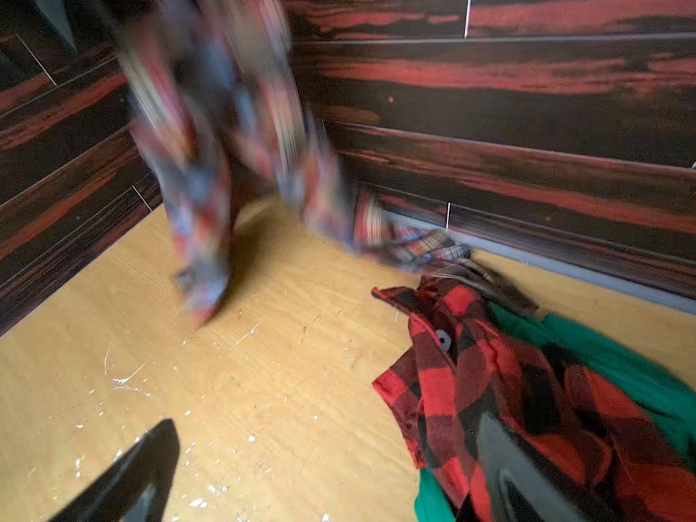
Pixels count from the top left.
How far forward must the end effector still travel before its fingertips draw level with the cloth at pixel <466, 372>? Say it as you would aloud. twelve centimetres
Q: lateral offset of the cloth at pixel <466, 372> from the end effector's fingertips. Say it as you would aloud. twelve centimetres right
